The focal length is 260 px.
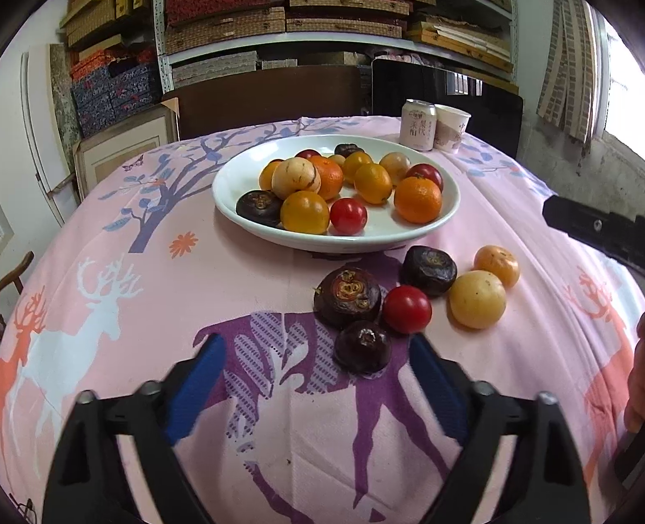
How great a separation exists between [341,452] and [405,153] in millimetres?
331

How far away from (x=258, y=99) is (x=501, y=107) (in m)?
1.272

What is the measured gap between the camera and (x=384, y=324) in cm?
15.5

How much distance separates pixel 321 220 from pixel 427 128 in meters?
0.324

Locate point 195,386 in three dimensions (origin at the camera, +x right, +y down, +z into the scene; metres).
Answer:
(-0.044, 0.044, 0.073)

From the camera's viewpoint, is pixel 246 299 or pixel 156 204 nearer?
pixel 246 299

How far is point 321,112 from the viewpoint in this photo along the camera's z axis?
99.1cm

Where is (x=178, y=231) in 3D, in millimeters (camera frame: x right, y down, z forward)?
(-146, -32, 230)

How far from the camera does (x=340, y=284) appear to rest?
0.154m

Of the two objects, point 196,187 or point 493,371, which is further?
point 196,187

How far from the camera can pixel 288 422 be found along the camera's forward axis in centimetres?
11.2

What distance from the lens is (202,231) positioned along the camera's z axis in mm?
227

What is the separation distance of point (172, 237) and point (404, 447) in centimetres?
25.8

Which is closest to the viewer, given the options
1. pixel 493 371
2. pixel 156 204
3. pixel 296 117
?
pixel 493 371

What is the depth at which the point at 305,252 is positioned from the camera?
0.668ft

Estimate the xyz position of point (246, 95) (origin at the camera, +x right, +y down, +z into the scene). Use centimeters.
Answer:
(-32.0, -71.3, 88.6)

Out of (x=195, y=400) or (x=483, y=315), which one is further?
(x=483, y=315)

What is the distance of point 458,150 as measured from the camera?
411mm

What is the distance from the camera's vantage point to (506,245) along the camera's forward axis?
0.212 metres

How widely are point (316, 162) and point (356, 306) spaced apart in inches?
5.75

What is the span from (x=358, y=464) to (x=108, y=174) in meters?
1.382

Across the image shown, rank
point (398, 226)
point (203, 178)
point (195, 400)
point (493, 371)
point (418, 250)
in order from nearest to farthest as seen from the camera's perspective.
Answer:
1. point (195, 400)
2. point (493, 371)
3. point (418, 250)
4. point (398, 226)
5. point (203, 178)

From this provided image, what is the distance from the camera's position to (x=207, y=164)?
1.144ft
